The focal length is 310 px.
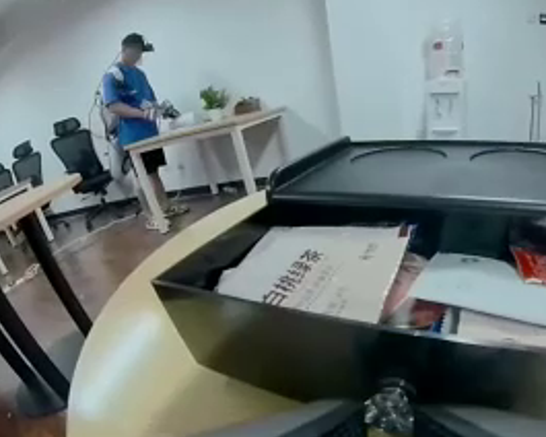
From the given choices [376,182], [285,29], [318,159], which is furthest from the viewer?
[285,29]

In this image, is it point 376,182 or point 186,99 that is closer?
point 376,182

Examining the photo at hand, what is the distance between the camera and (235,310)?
13.1cm

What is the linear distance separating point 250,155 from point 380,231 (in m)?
3.11

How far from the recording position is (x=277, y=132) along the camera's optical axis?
3018mm

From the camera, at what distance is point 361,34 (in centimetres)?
223.2

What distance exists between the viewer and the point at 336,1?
2.21m

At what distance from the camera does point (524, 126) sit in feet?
6.72

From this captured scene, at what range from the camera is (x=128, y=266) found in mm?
2308

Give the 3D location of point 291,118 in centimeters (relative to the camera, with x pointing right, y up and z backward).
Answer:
(14.4, 92.6, -291.4)

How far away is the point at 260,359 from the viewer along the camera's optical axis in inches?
5.45

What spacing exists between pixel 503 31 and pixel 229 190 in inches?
115.02

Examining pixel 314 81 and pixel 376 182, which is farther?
pixel 314 81

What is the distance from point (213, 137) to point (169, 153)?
57.3cm

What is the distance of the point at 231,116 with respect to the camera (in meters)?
2.65

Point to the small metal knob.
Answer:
(388, 405)

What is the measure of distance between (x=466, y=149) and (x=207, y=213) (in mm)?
2789

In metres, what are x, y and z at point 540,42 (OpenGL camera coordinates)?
(2.017, 1.555, -1.756)
